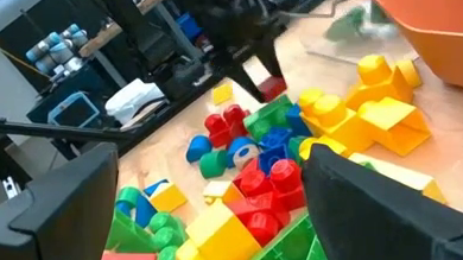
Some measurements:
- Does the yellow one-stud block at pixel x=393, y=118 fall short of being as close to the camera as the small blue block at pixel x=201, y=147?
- no
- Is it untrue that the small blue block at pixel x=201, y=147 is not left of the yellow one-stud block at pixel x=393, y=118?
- yes
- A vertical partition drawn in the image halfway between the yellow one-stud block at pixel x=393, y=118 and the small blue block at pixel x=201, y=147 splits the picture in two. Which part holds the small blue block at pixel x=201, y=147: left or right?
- left
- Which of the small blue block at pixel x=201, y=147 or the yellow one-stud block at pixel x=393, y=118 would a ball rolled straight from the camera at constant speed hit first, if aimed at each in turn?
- the yellow one-stud block
